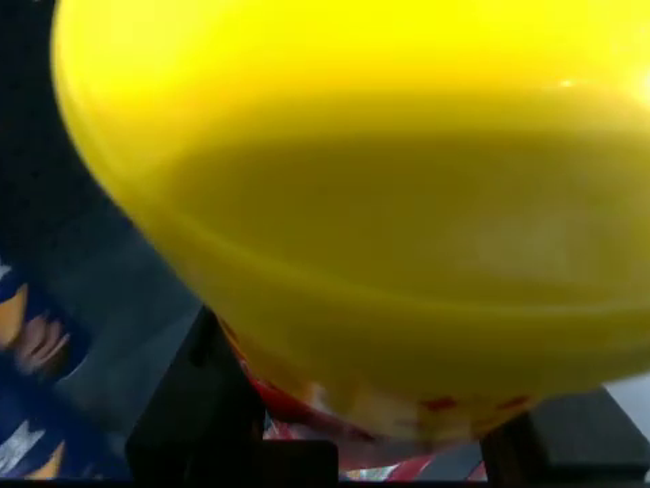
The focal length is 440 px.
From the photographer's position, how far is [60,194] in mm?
446

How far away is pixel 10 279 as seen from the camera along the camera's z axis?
0.314 m

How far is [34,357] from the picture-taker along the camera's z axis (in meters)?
0.346

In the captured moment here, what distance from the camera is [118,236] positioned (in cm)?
49.9

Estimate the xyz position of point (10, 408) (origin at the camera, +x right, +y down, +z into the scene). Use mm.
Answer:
(-143, 75, 199)

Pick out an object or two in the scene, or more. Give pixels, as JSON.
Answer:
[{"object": "yellow lid", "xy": [438, 204]}]

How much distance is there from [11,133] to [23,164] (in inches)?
1.19

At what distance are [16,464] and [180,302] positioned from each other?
0.727 ft

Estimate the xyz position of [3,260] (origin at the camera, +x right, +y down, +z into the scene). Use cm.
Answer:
(-22.6, 1.2, 30.9)

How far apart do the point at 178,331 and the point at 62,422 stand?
16.6 centimetres

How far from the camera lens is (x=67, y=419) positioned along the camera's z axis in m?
0.236

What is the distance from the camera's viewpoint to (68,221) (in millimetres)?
462

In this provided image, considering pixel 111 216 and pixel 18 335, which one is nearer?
pixel 18 335

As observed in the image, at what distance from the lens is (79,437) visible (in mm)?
242

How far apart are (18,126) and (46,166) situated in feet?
0.139

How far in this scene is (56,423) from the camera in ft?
0.740
